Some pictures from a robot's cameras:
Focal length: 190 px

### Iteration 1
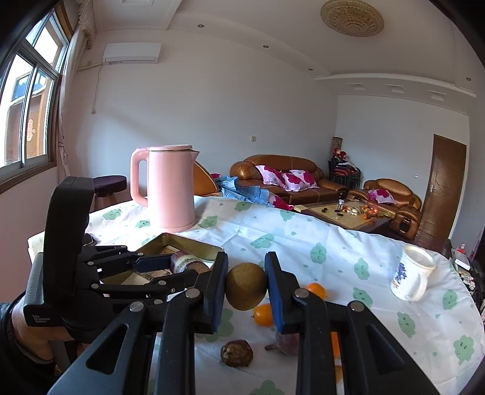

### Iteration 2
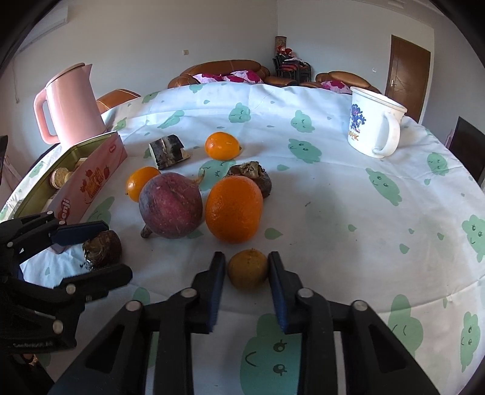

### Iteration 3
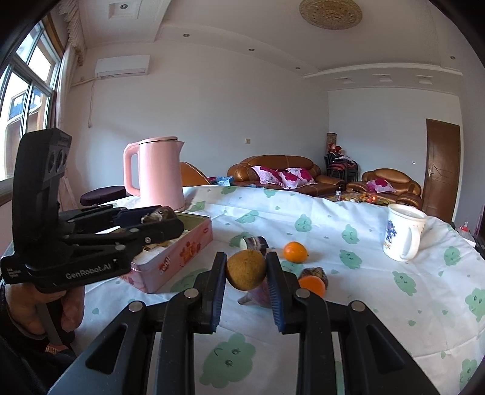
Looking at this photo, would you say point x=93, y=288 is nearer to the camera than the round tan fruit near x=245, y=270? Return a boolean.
False
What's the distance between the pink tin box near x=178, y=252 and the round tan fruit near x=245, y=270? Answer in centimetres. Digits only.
20.3
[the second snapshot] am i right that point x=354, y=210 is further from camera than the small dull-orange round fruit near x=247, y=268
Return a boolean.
True
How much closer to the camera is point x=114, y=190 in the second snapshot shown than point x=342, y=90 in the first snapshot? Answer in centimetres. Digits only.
321.1
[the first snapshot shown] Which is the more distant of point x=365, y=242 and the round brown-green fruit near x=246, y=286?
point x=365, y=242
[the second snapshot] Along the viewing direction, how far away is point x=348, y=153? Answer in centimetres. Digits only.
23.6
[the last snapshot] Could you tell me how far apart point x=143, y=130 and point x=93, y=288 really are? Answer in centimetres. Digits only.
253.9
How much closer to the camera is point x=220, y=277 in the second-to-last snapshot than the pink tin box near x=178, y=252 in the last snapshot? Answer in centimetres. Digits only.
17.6
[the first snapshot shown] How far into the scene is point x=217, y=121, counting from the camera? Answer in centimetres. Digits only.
256.7
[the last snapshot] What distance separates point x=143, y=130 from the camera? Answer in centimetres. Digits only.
211.2
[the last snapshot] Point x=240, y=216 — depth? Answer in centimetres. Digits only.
50.7
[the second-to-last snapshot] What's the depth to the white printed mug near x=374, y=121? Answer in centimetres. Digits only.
19.5
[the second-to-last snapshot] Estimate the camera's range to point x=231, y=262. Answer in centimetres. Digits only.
10.9
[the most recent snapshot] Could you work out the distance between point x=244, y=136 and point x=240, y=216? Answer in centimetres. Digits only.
278.7
